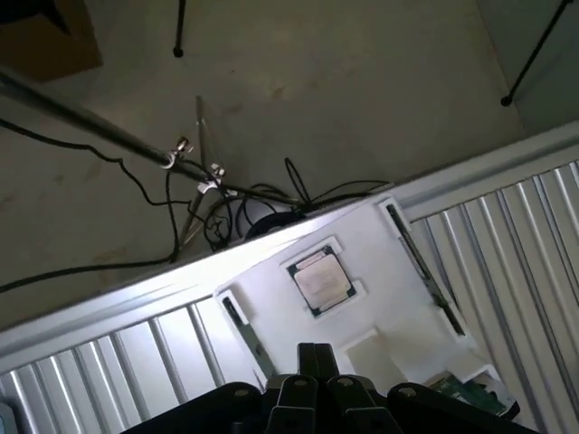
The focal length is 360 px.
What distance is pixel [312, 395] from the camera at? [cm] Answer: 10.0 cm
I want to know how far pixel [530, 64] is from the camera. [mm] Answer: 1112 mm
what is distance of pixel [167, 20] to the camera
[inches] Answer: 47.9 in
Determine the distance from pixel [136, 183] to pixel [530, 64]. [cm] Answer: 133.4 cm
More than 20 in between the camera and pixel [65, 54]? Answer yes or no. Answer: yes
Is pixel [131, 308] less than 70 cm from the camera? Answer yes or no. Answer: yes
